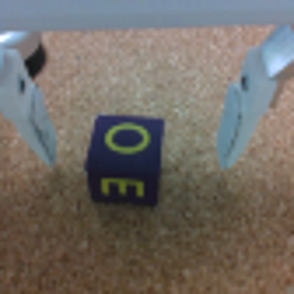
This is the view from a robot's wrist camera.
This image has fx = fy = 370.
Query: Planning a pinch grasp on the purple block near (x=124, y=162): how wide is it? Answer in a sentence.
Result: The true width of the purple block near (x=124, y=162) is 1.3 in.
Query: What's the depth of the purple block near (x=124, y=162) in this frame? Answer in a sentence.
Result: In this image, the depth of the purple block near (x=124, y=162) is roughly 6.9 in.
